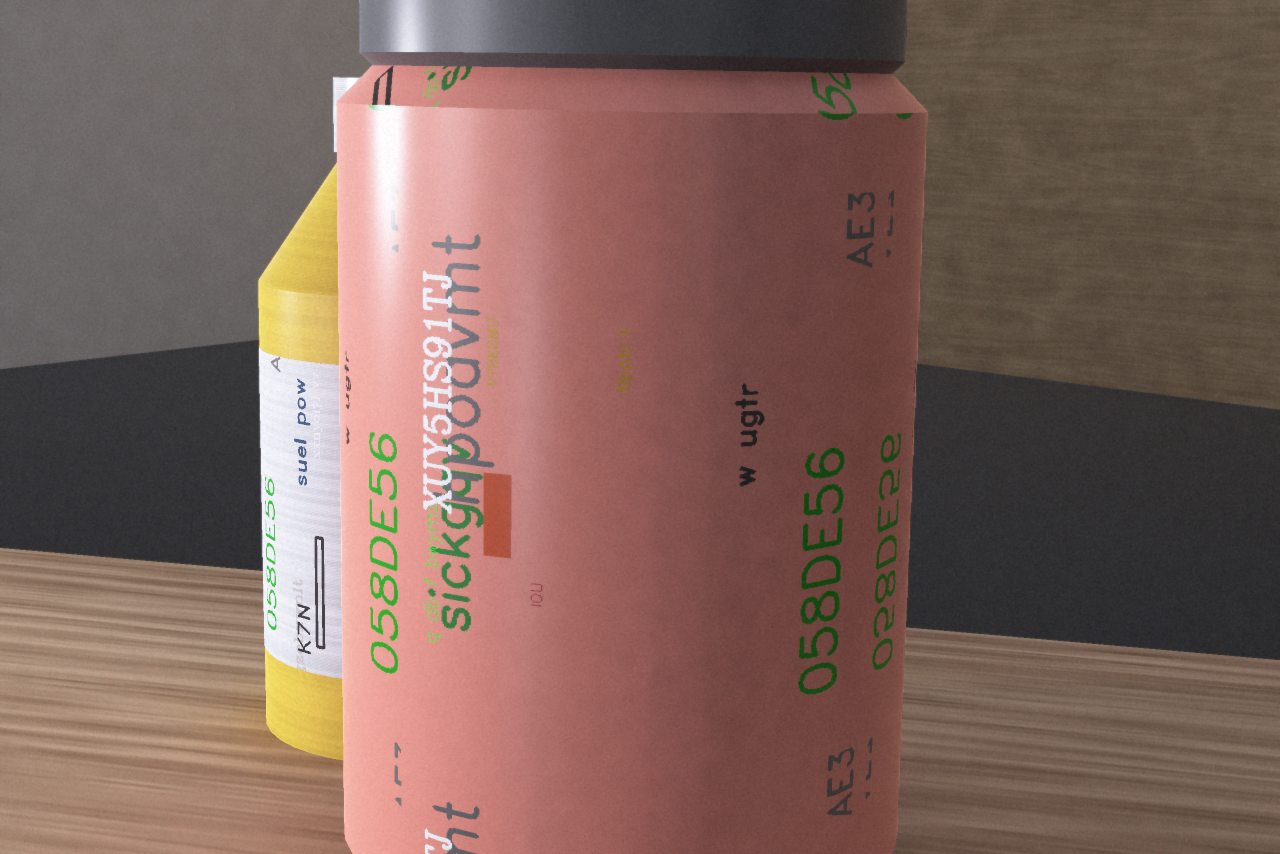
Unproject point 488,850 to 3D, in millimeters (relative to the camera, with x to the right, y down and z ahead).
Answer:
(-20, 57, 264)

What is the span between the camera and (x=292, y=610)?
34.5cm

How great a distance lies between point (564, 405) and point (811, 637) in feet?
0.155

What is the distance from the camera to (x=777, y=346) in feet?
0.829

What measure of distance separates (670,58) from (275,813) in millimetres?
146

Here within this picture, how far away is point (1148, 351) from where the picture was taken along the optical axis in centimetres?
325.8

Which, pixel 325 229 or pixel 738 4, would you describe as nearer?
pixel 738 4

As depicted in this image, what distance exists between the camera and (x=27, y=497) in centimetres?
233.7

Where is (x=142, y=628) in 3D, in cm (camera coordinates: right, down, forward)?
(-10.8, 4.4, 42.3)

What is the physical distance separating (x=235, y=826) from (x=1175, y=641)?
1609 mm

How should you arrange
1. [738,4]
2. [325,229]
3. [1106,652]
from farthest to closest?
[1106,652], [325,229], [738,4]

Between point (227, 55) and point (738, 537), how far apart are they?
3.491 m

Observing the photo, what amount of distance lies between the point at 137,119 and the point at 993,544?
1.935 meters

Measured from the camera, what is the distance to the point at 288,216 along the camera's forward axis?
3.743 metres

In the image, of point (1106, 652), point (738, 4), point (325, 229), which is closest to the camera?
point (738, 4)

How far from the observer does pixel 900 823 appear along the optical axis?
0.319 metres

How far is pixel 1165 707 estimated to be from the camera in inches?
14.99

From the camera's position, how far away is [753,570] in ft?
0.842

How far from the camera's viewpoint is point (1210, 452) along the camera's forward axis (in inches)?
108.20

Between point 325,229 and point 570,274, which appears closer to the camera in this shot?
point 570,274

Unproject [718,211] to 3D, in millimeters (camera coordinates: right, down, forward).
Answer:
(10, -27, 246)
